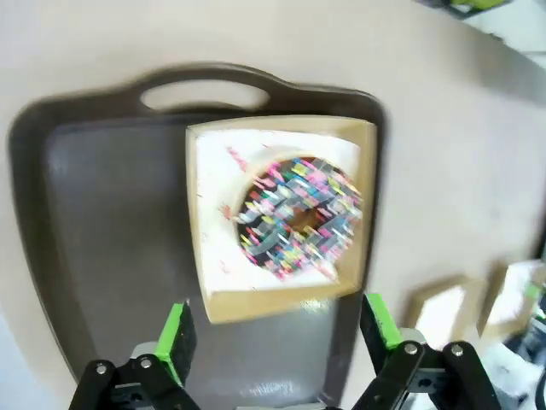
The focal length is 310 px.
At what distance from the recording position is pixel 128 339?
0.245 m

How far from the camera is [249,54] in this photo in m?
0.210

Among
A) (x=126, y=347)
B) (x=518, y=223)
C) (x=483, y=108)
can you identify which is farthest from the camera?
(x=518, y=223)

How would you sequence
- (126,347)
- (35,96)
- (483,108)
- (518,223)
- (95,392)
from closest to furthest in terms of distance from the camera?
1. (95,392)
2. (35,96)
3. (126,347)
4. (483,108)
5. (518,223)

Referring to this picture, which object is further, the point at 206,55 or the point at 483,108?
the point at 483,108

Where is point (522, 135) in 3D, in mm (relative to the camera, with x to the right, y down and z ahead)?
(373, -110, 343)

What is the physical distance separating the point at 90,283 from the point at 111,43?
188 mm

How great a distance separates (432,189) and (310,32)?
0.206 m

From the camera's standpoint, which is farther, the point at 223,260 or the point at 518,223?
the point at 518,223

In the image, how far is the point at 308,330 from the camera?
0.304 m

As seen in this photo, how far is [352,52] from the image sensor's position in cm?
23.2

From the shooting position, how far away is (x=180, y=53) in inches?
7.68

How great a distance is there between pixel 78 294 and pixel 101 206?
0.273ft

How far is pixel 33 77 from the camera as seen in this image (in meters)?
0.164

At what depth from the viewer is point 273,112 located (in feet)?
0.738

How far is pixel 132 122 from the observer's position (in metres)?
0.199

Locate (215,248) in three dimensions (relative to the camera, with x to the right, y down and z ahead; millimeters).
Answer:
(-43, 29, 228)

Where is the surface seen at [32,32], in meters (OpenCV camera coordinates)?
(-0.180, -0.133, 0.152)

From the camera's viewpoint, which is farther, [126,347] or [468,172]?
[468,172]

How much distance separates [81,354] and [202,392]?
0.136 m

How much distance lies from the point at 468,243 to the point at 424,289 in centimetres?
9.2

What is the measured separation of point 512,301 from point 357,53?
527 mm

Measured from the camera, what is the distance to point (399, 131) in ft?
0.886
